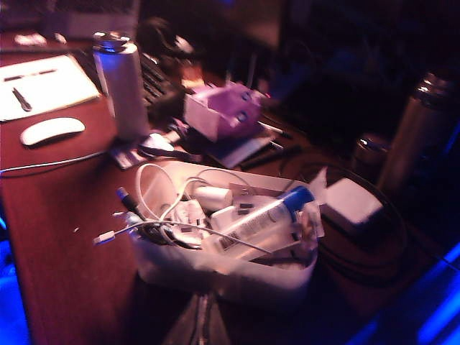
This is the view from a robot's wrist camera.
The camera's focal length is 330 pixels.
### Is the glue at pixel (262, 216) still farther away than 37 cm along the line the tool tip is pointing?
No.

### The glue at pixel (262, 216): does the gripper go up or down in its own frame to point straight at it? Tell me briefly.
The gripper should go down.

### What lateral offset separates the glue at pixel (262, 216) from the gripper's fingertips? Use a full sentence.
The off-center distance of the glue at pixel (262, 216) from the gripper centerline is 1.5 in right.

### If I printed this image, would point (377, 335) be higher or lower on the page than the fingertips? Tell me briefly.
Point (377, 335) is lower in the image.

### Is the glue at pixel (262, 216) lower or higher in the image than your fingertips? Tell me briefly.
In the image, the glue at pixel (262, 216) appears higher than the fingertips.

